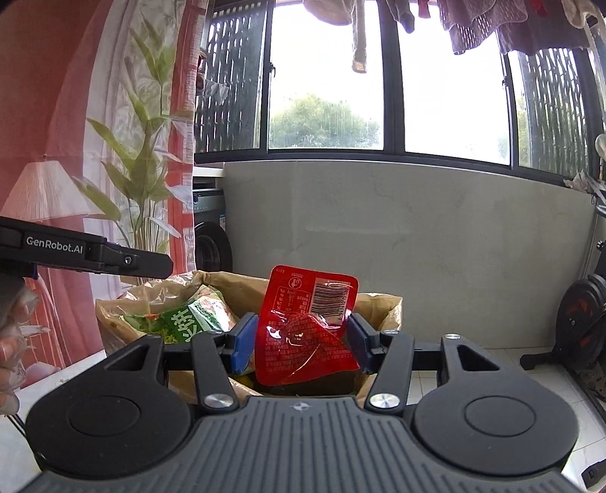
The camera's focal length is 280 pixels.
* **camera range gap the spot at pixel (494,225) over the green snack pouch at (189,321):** 0.9 m
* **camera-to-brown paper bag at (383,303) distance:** 0.3 m
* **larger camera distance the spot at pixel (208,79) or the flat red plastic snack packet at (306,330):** The spot at pixel (208,79)
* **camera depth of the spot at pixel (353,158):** 1.4 m
